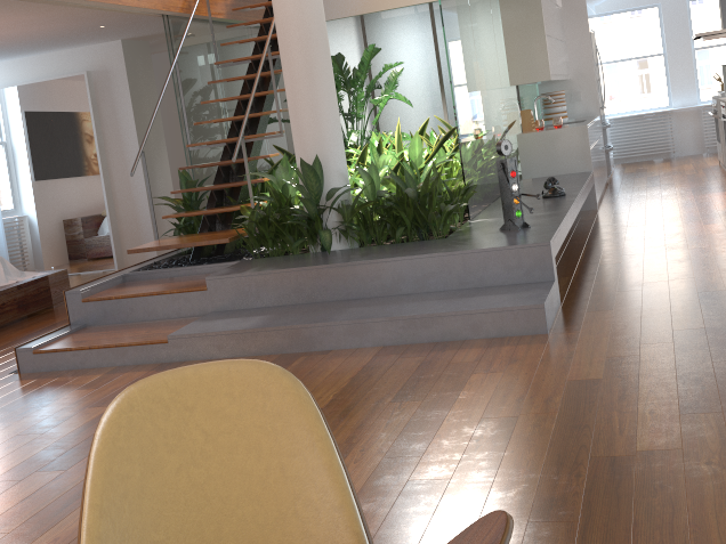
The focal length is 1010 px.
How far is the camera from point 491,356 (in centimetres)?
479

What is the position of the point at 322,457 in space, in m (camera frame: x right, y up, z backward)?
(-0.08, -0.36, -1.99)

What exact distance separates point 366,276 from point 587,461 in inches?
108

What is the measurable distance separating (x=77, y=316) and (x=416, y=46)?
5.43 m

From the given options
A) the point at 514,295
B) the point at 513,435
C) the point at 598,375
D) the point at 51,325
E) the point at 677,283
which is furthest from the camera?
the point at 51,325

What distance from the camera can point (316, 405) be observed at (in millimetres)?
2049

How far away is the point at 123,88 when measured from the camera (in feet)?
33.8

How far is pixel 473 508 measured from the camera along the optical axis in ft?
10.0

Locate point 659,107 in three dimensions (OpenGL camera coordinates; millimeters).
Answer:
(4190, 2328, -14313)

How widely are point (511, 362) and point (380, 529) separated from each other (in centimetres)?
179

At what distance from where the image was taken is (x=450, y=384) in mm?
4406

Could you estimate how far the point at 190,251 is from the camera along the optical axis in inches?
314

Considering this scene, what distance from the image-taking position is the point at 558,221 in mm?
6349

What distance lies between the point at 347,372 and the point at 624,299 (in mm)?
1703

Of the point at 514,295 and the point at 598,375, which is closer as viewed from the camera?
the point at 598,375

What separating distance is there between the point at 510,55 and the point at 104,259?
15.3 ft

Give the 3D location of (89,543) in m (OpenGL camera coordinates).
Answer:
(-0.50, -0.50, -1.88)

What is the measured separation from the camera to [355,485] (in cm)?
338

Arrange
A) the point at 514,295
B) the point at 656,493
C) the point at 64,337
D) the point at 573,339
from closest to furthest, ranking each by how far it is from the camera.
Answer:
the point at 656,493 → the point at 573,339 → the point at 514,295 → the point at 64,337

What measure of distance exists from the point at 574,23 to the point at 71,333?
306 inches

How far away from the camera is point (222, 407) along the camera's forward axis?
2.06 metres

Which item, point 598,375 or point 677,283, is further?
point 677,283

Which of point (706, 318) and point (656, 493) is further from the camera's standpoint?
point (706, 318)
